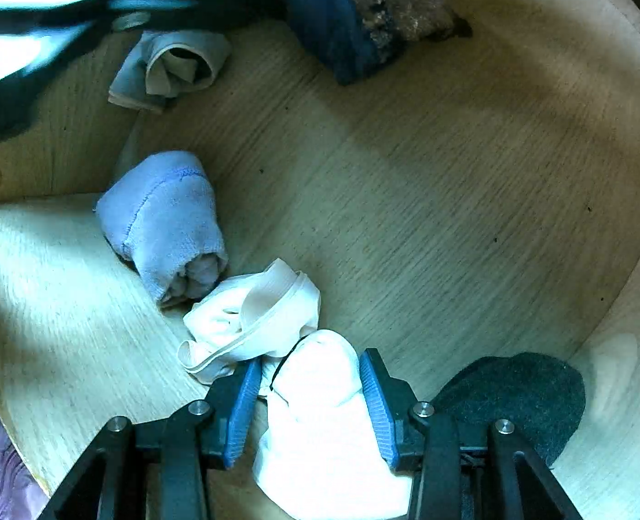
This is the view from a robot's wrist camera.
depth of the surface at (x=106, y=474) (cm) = 3.8
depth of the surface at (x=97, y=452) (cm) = 4.3
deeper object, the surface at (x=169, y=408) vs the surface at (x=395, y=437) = surface at (x=169, y=408)
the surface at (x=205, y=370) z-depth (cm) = 10.1
